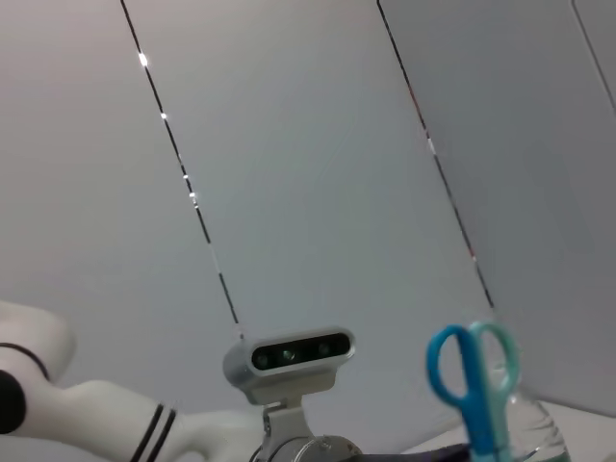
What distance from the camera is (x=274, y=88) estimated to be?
3.048 ft

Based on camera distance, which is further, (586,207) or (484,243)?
(484,243)

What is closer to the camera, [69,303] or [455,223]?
[69,303]

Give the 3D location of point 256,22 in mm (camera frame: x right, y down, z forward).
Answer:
(-92, -333, 932)

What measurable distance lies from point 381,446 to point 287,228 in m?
0.367

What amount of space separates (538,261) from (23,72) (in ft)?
2.537

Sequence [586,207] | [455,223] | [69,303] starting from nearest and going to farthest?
[586,207], [69,303], [455,223]

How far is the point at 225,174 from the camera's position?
2.956ft

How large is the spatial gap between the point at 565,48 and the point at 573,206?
0.185m

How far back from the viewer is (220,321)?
878 millimetres

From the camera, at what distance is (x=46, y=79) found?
33.48 inches

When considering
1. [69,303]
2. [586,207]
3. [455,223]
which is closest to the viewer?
[586,207]

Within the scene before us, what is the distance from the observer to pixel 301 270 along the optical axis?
91.2cm

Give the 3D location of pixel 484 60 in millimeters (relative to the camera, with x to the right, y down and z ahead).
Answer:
(221, -223, 762)

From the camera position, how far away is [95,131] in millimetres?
858

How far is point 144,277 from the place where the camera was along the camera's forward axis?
33.76 inches

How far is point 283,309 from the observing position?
90.0cm

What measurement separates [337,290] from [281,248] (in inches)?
4.34

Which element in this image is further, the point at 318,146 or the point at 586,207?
the point at 318,146

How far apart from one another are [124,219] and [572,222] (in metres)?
0.606

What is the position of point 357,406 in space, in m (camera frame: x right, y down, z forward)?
(0.067, 0.271, 0.907)

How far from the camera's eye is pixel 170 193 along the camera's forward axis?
2.879 ft

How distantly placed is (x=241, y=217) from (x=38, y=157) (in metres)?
0.297
